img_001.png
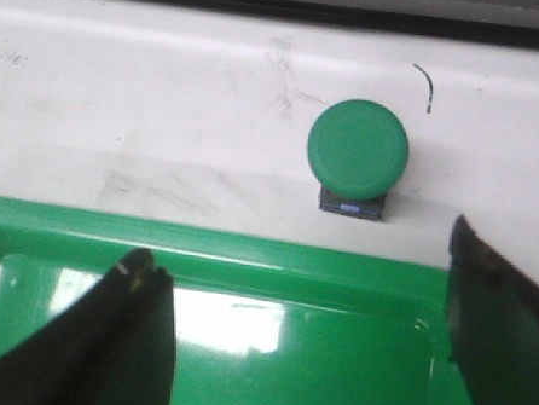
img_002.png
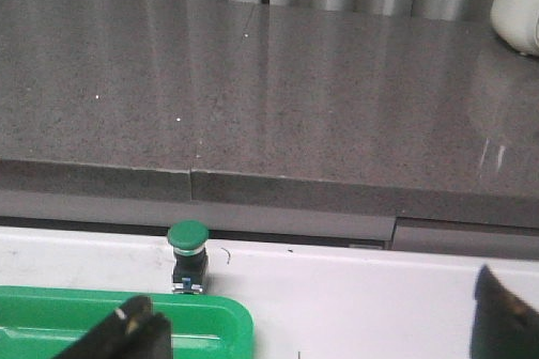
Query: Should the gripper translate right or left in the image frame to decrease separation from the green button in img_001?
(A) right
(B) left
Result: (A) right
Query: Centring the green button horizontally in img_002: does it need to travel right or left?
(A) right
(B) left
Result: (A) right
